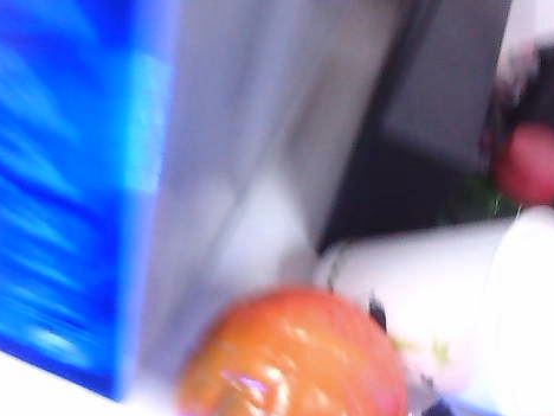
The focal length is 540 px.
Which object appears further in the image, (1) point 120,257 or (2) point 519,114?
(2) point 519,114

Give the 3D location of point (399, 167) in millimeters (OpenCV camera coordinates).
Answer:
(50, -16, 223)

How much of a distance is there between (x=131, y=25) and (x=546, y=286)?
0.555ft

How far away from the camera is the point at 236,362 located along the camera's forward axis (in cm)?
15.9

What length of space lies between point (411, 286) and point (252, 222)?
110 mm

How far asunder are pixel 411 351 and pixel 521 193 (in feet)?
0.275

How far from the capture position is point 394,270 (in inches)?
7.87

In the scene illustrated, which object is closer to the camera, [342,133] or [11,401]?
[11,401]

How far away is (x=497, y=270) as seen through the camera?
17.6 cm

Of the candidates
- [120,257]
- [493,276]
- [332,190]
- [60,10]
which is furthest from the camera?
[332,190]

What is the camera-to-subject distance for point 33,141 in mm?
103

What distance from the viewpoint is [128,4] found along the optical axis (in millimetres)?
78

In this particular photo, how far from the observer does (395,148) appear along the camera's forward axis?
8.59 inches

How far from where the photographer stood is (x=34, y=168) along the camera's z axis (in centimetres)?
10.9

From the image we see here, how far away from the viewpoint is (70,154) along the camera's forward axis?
0.103 meters

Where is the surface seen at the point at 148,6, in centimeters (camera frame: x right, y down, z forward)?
(-1.8, -2.9, 7.8)

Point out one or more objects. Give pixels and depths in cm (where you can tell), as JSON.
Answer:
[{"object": "orange", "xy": [291, 398], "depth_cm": 15.4}, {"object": "white paper cup", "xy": [493, 318]}]

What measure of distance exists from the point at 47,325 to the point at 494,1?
28.8 cm
